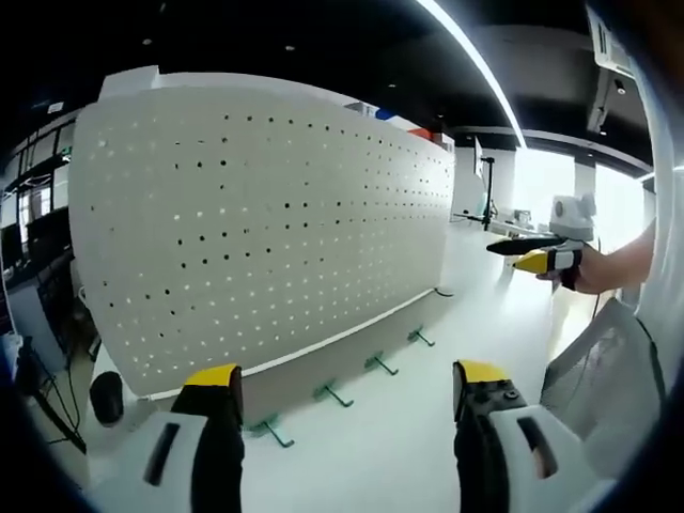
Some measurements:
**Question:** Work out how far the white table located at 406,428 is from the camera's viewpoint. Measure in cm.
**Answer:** It's 21.0 cm away.

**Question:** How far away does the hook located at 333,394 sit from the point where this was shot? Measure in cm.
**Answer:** Around 25.8 cm.

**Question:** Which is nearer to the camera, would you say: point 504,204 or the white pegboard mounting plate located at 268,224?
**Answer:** That's the white pegboard mounting plate located at 268,224.

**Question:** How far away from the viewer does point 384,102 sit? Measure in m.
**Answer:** Estimated at 3.009 m.

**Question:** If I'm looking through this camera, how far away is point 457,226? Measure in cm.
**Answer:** Somewhere near 187.8 cm.

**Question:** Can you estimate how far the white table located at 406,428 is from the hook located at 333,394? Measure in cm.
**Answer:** Best guess: 10.4 cm.

